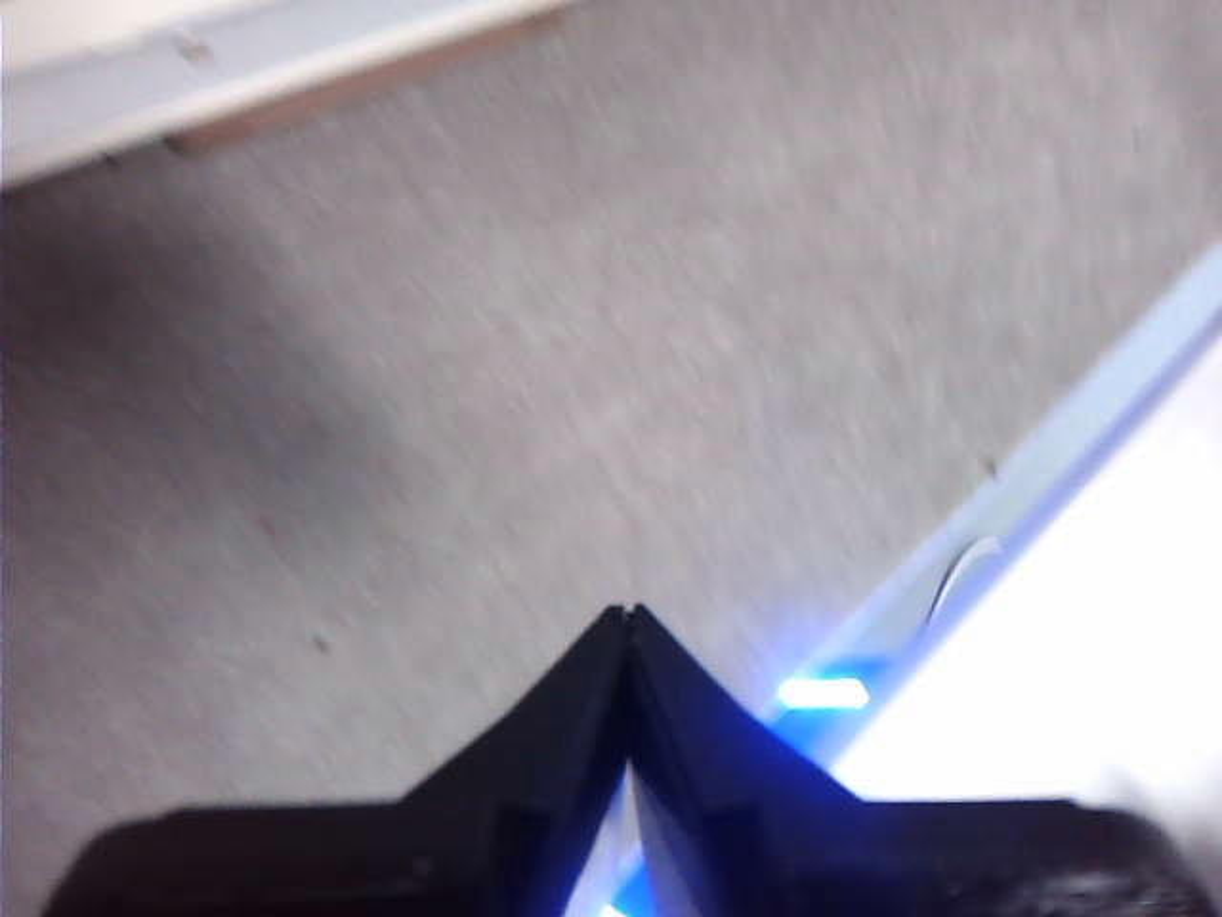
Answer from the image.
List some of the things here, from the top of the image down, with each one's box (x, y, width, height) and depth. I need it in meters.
1. white baseboard: [2, 0, 569, 187]; 0.223 m
2. white panel: [832, 344, 390, 512]; 0.367 m

